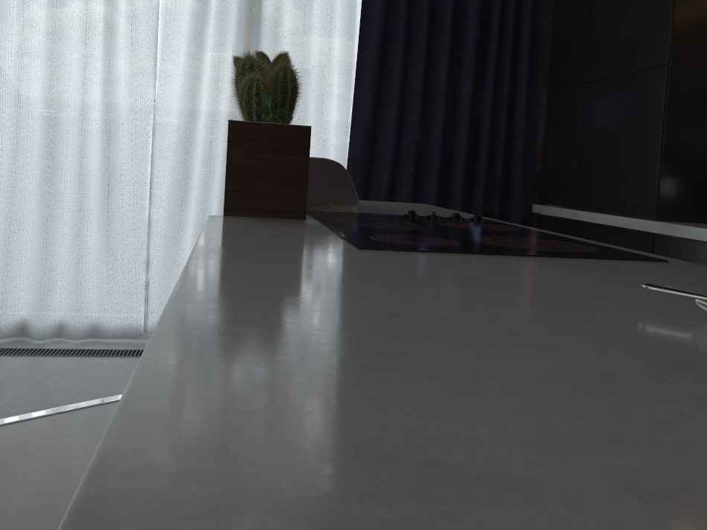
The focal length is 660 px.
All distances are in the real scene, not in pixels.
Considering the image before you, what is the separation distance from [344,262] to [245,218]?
0.61 metres

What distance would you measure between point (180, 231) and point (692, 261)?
213cm

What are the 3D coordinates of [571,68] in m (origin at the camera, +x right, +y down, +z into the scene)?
(1.01, -0.90, 2.96)

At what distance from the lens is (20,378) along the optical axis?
8.46 feet

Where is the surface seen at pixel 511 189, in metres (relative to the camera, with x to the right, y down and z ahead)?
(0.80, -0.38, 3.33)

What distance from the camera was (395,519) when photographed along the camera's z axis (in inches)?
9.1

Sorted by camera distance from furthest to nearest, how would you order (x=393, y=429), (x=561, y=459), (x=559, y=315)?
(x=559, y=315) → (x=393, y=429) → (x=561, y=459)

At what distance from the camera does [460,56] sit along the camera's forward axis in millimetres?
3182

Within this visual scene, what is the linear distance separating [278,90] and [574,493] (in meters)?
1.36

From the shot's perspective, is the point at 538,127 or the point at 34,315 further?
the point at 538,127

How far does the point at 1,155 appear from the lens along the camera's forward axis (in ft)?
9.62

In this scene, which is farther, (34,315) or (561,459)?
(34,315)

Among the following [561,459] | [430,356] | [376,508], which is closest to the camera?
[376,508]

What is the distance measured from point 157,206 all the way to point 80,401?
1.02 metres

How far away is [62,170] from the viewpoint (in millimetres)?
2981

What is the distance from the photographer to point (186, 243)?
10.3 ft

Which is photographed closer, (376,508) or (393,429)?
(376,508)

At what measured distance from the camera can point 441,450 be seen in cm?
29

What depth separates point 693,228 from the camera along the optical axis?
213 cm

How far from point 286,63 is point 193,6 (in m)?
1.69

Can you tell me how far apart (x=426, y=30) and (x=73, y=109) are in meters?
1.69

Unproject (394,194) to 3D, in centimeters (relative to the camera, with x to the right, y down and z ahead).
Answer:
(20, -34, 322)

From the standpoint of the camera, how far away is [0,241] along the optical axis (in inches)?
117
